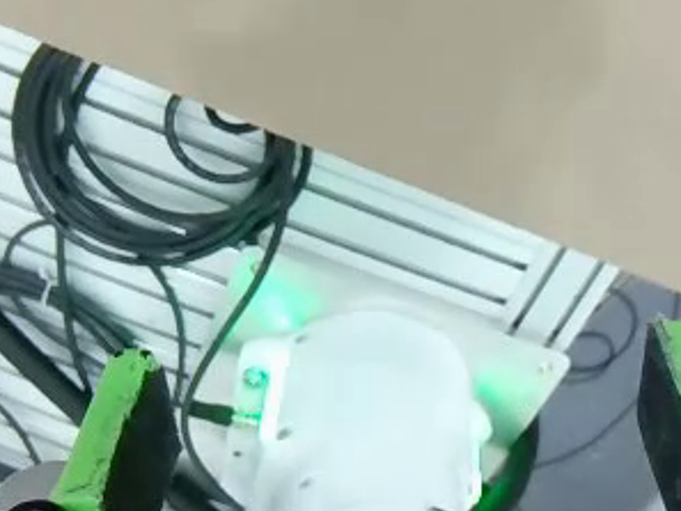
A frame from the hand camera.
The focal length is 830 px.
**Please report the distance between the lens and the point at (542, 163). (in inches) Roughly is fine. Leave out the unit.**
13

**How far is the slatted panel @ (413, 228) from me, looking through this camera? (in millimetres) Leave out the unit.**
525

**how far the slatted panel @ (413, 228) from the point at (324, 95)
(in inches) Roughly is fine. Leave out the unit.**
8

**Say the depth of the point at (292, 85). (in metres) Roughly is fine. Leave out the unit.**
0.33

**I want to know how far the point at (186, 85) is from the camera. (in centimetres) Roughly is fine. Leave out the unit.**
33

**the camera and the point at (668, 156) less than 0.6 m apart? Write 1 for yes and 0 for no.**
1

